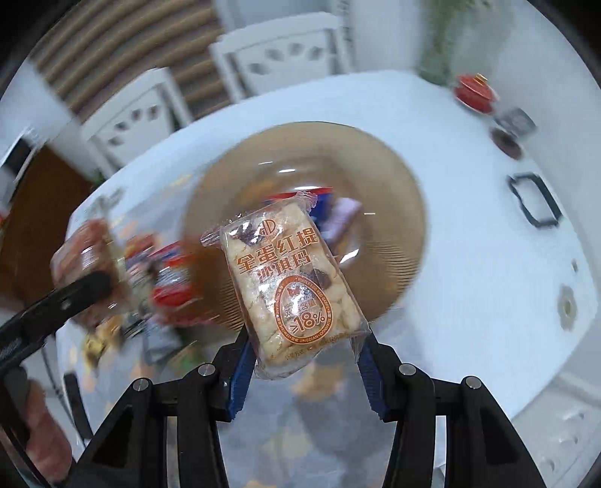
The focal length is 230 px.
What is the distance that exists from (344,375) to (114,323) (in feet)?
1.132

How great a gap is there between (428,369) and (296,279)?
22.1 cm

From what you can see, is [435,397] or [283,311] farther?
[283,311]

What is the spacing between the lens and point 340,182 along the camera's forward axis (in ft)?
0.923

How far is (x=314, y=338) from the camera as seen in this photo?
9.3 cm

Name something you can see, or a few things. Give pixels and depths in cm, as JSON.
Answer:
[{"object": "brown plate", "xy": [398, 180], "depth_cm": 21.9}, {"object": "rice cake bar", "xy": [293, 277], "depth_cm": 10.3}]

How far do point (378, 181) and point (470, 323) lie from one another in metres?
0.211

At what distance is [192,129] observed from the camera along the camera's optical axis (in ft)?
1.448

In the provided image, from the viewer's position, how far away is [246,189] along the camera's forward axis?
0.317 metres

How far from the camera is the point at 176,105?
49.4 centimetres

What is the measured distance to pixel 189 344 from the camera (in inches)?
10.39

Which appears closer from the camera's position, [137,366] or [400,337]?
[400,337]

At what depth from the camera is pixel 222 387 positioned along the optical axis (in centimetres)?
7.0

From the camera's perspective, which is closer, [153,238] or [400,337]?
[400,337]

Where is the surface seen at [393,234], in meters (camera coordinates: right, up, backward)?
(0.091, 0.031, -0.217)

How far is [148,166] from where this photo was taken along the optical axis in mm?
430

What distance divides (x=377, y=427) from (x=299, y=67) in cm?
80.0

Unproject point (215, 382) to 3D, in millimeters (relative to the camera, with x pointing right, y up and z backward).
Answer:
(-31, -42, -71)
